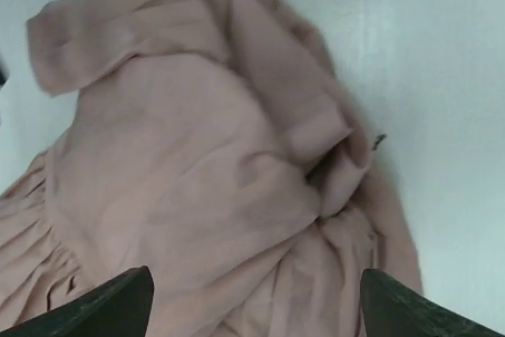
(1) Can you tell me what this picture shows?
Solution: A rumpled, dusty-pink piece of fabric with folds and gathers lies on a pale surface, with two dark gripper fingers at the bottom edge.
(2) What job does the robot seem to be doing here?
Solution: Handling or picking up cloth
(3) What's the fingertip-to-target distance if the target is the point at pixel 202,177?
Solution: About 9.6 cm from the point at pixel 202,177.
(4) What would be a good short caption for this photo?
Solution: Crumpled pinkish fabric on a pale surface
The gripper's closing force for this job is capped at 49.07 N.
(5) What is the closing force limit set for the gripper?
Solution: The closing force is capped at 49.07 N.
